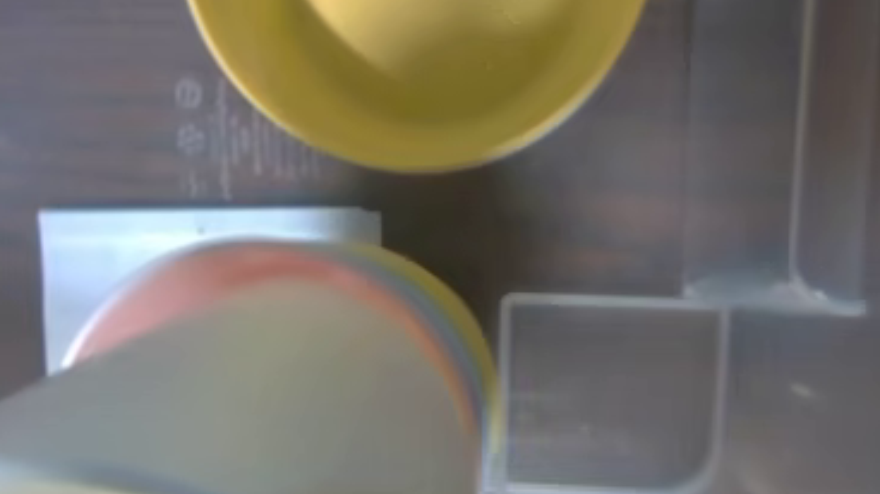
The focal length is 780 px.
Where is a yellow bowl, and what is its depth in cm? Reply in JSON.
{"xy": [416, 34], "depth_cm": 23.6}
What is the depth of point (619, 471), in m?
0.27
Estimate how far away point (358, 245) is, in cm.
26.7
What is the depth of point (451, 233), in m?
0.27
